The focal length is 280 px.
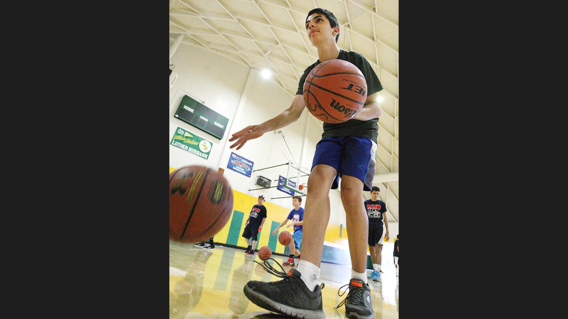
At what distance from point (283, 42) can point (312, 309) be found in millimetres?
9392

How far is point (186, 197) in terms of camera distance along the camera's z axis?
1518 mm

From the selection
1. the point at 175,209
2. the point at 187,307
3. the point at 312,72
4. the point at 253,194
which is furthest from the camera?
the point at 253,194

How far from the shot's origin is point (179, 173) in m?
1.61

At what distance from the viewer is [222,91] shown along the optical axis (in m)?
9.68

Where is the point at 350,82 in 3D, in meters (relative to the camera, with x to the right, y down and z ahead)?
(0.27, -0.32, 1.17)

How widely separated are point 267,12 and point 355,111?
8303 millimetres

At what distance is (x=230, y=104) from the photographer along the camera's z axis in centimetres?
986

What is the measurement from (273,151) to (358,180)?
9573 mm

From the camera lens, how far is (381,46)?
8.26 m

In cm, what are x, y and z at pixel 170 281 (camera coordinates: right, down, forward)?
(-47, 51, 117)

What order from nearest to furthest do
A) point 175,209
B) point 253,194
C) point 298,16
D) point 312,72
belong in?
point 312,72
point 175,209
point 298,16
point 253,194

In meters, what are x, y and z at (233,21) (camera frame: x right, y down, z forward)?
(-1.58, -4.29, 8.73)

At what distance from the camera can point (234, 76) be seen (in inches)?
400

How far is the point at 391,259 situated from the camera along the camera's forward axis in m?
14.2

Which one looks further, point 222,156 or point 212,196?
point 222,156

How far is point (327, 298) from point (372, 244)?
309 centimetres

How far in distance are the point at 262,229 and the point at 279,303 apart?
9.02 meters

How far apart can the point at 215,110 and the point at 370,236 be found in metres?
6.83

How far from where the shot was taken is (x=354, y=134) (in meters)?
1.38

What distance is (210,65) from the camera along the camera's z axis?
9.56 meters

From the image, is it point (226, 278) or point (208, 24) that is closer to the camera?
point (226, 278)

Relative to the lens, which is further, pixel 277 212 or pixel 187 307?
pixel 277 212
